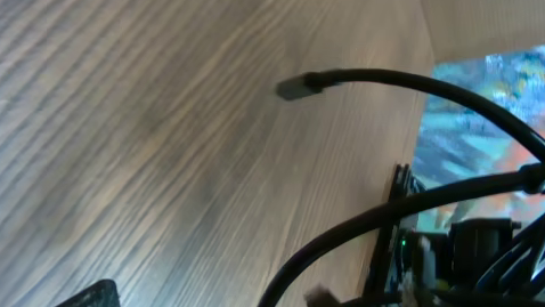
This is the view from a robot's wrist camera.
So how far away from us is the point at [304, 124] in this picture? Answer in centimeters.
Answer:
~39.4cm.
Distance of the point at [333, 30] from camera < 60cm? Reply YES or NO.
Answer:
YES.
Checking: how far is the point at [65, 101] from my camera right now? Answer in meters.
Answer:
~0.197m.
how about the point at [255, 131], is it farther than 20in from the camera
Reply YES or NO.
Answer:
NO.
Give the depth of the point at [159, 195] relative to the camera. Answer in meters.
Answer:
~0.240m.
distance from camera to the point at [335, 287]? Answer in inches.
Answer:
~16.9in.
